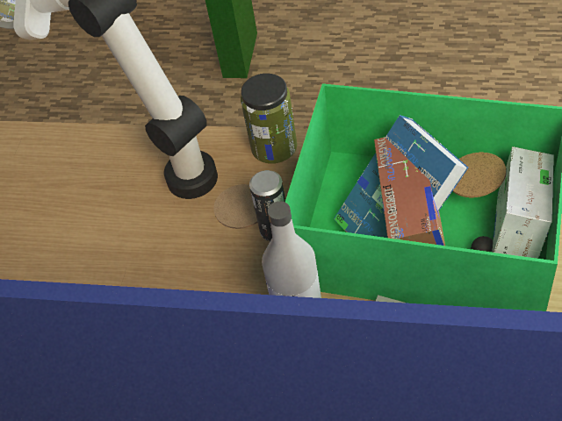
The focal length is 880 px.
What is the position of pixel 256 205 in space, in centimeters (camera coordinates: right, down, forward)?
(-3.9, -0.8, 143.2)

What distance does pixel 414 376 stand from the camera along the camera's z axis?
0.867 metres

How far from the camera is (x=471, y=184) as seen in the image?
1.437 meters

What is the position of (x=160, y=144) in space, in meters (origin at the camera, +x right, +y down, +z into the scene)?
(-0.204, -0.112, 1.492)

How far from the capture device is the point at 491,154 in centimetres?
146.6

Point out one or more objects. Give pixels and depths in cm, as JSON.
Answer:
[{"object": "jar", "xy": [269, 117], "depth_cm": 151.0}, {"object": "can", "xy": [263, 196], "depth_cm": 140.2}, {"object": "coaster", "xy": [480, 174], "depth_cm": 144.5}, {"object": "box", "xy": [524, 204], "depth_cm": 132.5}]

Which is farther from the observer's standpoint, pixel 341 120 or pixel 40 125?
pixel 40 125

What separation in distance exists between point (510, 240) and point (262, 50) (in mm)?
1747

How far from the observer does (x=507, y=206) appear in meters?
1.319

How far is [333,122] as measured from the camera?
5.067 ft

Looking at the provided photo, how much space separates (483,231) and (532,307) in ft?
0.623

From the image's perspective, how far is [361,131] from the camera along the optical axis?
1544mm

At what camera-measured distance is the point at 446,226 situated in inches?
58.21

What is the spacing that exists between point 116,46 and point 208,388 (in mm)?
644

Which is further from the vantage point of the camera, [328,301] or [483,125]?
[483,125]

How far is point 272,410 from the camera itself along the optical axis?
979 millimetres

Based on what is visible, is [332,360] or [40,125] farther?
[40,125]

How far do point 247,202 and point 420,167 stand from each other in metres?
0.339
